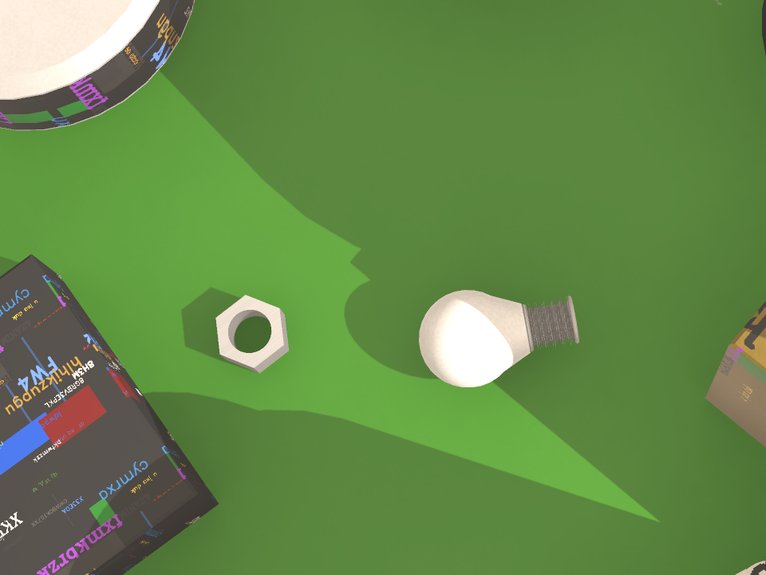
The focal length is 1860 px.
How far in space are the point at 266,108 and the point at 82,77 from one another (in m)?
0.05

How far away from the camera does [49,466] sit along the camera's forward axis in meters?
0.44

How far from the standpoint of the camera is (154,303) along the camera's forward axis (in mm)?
470

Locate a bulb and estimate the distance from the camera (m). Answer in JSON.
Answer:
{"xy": [487, 335], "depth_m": 0.437}

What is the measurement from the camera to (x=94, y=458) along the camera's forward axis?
0.43 meters

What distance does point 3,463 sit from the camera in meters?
0.44

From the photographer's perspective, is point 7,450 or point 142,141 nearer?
point 7,450

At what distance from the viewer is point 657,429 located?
450 millimetres

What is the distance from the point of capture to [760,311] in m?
0.38

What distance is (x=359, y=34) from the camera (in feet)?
1.57

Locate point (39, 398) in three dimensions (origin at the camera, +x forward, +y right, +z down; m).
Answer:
(0.440, -0.081, 0.026)

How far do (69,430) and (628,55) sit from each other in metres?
0.17

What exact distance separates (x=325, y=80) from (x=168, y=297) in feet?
0.23

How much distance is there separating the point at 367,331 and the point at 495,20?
0.09 metres

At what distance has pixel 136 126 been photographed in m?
0.48

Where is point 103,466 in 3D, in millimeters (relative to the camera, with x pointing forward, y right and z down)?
(435, -65, 42)

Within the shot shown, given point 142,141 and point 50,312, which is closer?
point 50,312
